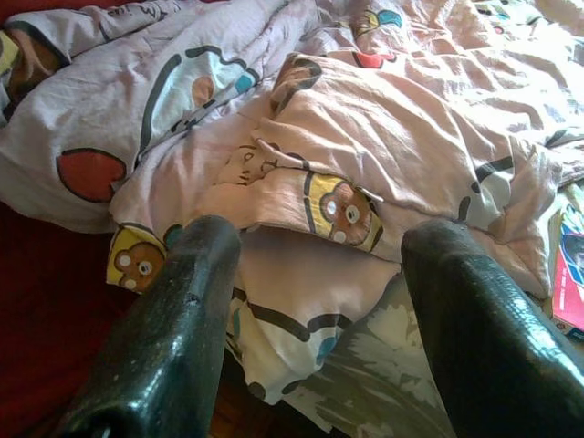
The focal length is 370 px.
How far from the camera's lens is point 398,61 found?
0.442 metres

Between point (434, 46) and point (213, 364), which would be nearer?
point (213, 364)

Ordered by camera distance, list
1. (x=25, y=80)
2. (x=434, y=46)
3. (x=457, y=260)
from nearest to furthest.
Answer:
(x=457, y=260)
(x=25, y=80)
(x=434, y=46)

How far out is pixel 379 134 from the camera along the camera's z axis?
0.976 feet

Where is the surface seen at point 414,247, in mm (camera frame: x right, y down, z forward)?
(32, 7, 95)

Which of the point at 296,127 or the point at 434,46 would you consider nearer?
the point at 296,127

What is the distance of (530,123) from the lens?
0.434 m

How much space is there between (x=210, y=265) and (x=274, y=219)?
184 millimetres

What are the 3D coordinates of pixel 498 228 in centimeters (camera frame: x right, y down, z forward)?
(17.7, 0.8, 30.9)

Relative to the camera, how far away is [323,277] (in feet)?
0.949

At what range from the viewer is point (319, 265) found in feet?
0.950

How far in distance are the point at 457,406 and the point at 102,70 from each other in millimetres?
405

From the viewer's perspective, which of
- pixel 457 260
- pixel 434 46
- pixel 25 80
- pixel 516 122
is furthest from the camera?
pixel 434 46

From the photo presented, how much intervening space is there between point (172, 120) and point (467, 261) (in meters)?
0.360

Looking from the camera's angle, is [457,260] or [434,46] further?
[434,46]

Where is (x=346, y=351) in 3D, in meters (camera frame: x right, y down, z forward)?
(0.051, 0.124, 0.342)

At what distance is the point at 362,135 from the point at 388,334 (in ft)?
0.562

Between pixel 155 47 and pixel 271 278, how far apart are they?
0.282m

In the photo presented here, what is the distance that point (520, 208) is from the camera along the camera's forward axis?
0.305m

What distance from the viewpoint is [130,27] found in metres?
0.393

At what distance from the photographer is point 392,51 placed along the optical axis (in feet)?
1.849

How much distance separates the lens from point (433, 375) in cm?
8.3

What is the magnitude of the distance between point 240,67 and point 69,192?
9.06 inches
